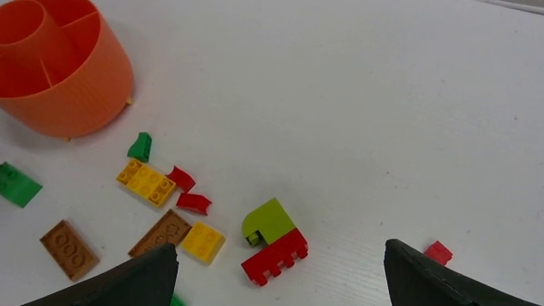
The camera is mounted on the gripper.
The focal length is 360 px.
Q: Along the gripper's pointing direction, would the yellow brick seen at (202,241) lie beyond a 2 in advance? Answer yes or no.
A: Yes.
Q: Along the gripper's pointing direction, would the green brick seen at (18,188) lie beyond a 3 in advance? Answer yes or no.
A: Yes.
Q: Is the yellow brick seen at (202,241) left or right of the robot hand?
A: left
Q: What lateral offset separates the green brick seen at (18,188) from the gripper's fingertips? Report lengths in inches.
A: left by 11.8
